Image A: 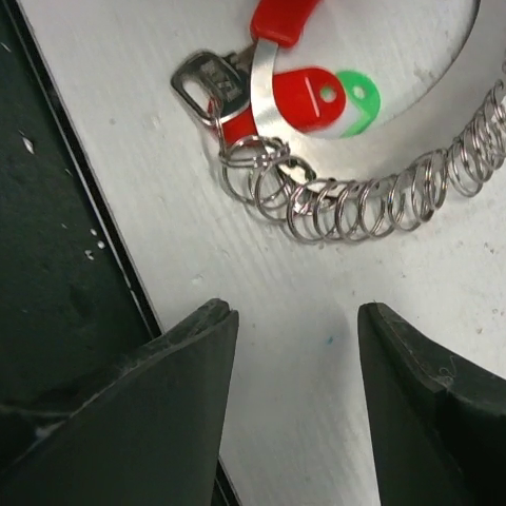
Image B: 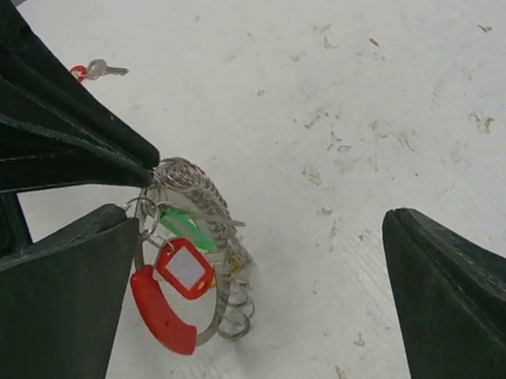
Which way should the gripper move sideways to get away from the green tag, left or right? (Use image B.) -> right
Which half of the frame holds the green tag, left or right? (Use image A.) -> right
